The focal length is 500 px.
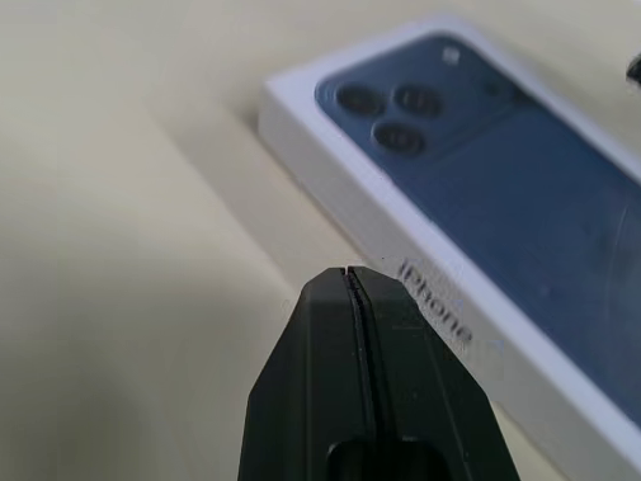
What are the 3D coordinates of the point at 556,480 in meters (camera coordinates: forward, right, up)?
(0.125, 0.058, -0.059)

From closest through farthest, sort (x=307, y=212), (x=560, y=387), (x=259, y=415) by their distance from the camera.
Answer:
(x=259, y=415) < (x=560, y=387) < (x=307, y=212)

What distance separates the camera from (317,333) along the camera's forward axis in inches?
2.72

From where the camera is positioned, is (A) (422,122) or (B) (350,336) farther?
(A) (422,122)

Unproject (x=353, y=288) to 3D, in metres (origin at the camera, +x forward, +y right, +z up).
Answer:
(0.081, 0.005, -0.008)

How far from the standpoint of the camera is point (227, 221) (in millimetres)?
150

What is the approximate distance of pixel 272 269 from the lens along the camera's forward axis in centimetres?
14.4

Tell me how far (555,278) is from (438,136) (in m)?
0.06

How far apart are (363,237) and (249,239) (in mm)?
34

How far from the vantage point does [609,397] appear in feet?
0.38

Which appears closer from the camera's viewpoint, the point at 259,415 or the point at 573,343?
the point at 259,415

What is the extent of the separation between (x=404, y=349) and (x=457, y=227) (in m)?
0.06

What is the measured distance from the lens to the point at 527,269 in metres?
0.13

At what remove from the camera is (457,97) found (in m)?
0.17

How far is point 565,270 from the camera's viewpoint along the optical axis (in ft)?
0.43

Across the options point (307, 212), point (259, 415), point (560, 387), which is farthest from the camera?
point (307, 212)

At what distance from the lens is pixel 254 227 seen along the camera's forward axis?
5.96 inches

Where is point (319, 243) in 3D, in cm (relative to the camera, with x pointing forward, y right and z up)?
(15.4, -0.1, -0.1)

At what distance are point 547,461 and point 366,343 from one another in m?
0.09

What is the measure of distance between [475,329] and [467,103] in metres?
0.08

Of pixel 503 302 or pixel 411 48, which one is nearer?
pixel 503 302

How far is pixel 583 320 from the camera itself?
0.12 m
